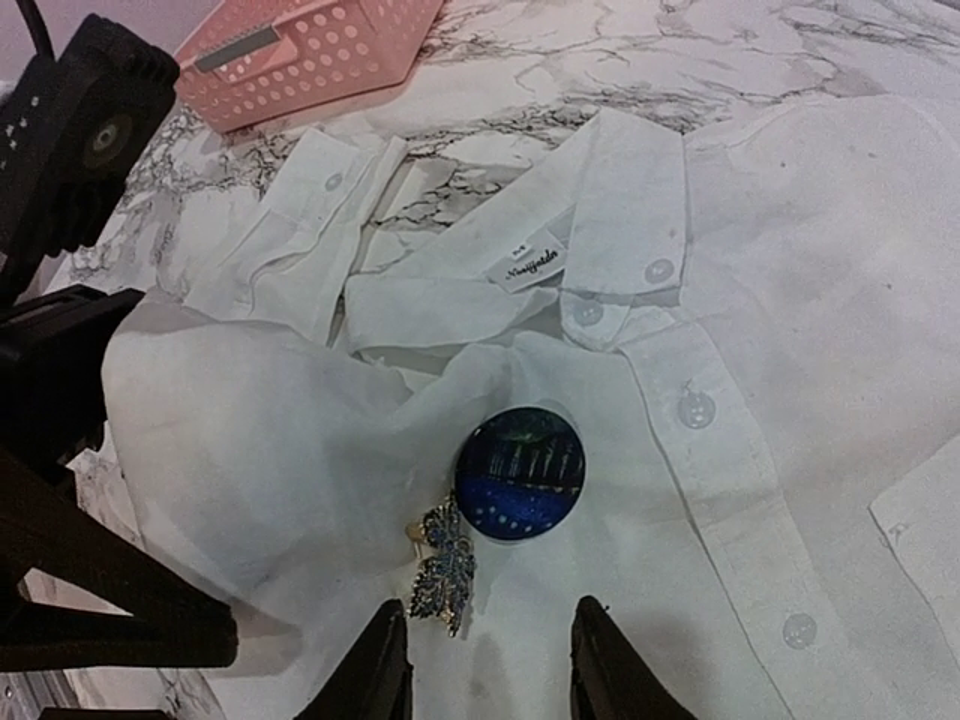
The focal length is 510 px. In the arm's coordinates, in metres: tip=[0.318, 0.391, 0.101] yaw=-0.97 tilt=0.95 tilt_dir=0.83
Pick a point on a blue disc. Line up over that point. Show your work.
Blue disc: pixel (521, 464)
Spot straight below the gripper: (555, 612)
Offset right in the image ≈ -0.006 m
Offset up in the image ≈ 0.049 m
Image right, in the arm's axes = (cos(yaw), sin(yaw)) = (cos(-0.97), sin(-0.97)) = (0.565, -0.825)
Image up, in the arm's axes = (-sin(yaw), cos(yaw)) = (0.825, 0.565)
Move = offset right × image right + offset up × image up = -0.006 × (0.565, -0.825) + 0.049 × (0.825, 0.565) = (0.037, 0.033) m
Goal = tip + move = (0.318, 0.391) + (0.037, 0.033) = (0.355, 0.424) m
Length of the move = √(0.037² + 0.033²) = 0.050 m
Lined up already (within 0.02 m)? 0.050 ≥ 0.02, so no
